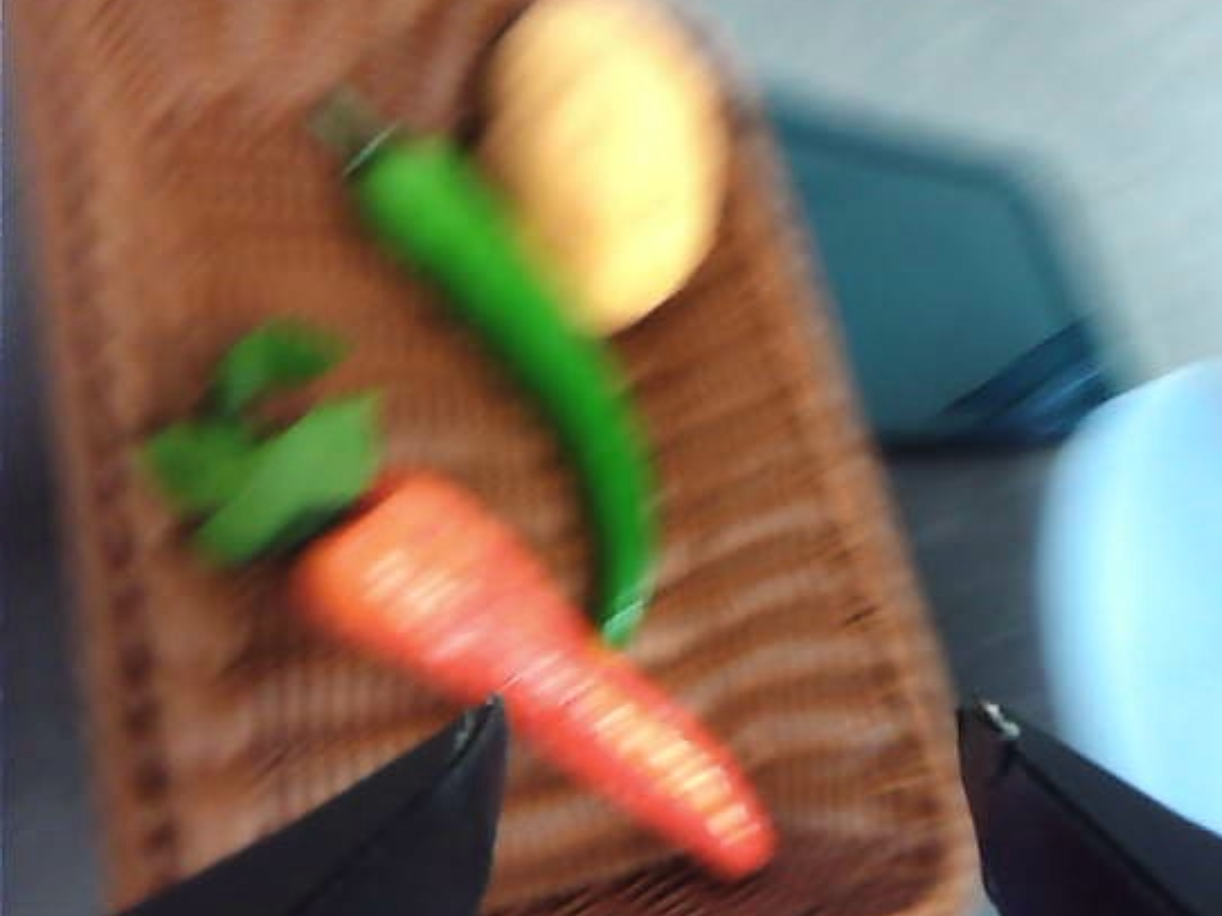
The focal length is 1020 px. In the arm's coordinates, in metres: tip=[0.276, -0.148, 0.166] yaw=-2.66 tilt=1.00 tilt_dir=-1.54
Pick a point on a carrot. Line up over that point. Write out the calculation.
Carrot: at (529, 671)
Spot straight below the gripper: (397, 887)
Error right in the picture ≈ 0.018 m
Error up in the picture ≈ 0.047 m
Picture right, in the arm's axes = (cos(yaw), sin(yaw)) = (cos(-2.66), sin(-2.66)) = (-0.886, -0.463)
Picture up, in the arm's axes = (-sin(yaw), cos(yaw)) = (0.463, -0.886)
Move = error right · picture right + error up · picture up = 0.018 · (-0.886, -0.463) + 0.047 · (0.463, -0.886) = (0.006, -0.050) m
New position = tip + move = (0.276, -0.148) + (0.006, -0.050) = (0.282, -0.198) m
Length of the move = √(0.006² + (-0.050)²) = 0.050 m
Lined up before the move (within 0.02 m)? 0.050 ≥ 0.02, so no
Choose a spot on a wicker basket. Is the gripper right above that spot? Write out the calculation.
Wicker basket: at (811, 662)
Spot straight below the gripper: (397, 887)
Error right in the picture ≈ 0.102 m
Error up in the picture ≈ 0.066 m
Picture right, in the arm's axes = (cos(yaw), sin(yaw)) = (cos(-2.66), sin(-2.66)) = (-0.886, -0.463)
Picture up, in the arm's axes = (-sin(yaw), cos(yaw)) = (0.463, -0.886)
Move = error right · picture right + error up · picture up = 0.102 · (-0.886, -0.463) + 0.066 · (0.463, -0.886) = (-0.060, -0.106) m
New position = tip + move = (0.276, -0.148) + (-0.060, -0.106) = (0.216, -0.254) m
Length of the move = √((-0.060)² + (-0.106)²) = 0.122 m
Lined up (within 0.02 m)? 0.122 ≥ 0.02, so no
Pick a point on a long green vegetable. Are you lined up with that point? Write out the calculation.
Long green vegetable: at (529, 347)
Spot straight below the gripper: (397, 887)
Error right in the picture ≈ 0.006 m
Error up in the picture ≈ 0.136 m
Picture right, in the arm's axes = (cos(yaw), sin(yaw)) = (cos(-2.66), sin(-2.66)) = (-0.886, -0.463)
Picture up, in the arm's axes = (-sin(yaw), cos(yaw)) = (0.463, -0.886)
Move = error right · picture right + error up · picture up = 0.006 · (-0.886, -0.463) + 0.136 · (0.463, -0.886) = (0.058, -0.123) m
New position = tip + move = (0.276, -0.148) + (0.058, -0.123) = (0.334, -0.271) m
Length of the move = √(0.058² + (-0.123)²) = 0.136 m
Lined up (within 0.02 m)? 0.136 ≥ 0.02, so no
